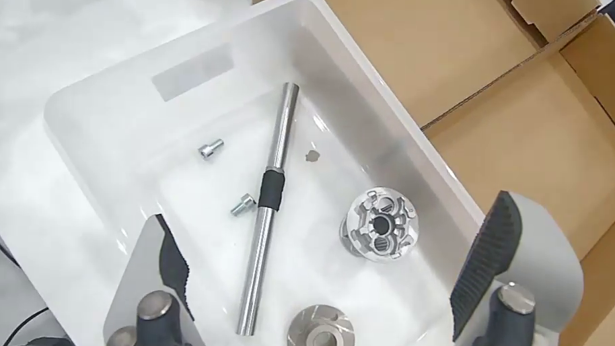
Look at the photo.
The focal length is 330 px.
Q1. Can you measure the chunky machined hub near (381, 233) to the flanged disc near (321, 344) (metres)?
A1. About 0.102 metres apart.

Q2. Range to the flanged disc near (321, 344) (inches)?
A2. I'd estimate 10.2 inches.

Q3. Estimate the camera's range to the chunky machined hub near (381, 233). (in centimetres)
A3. Its depth is about 25.0 centimetres.

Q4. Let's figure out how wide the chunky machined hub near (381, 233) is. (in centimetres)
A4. About 5.8 centimetres.

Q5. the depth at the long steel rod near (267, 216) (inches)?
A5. Looks like 10.7 inches.

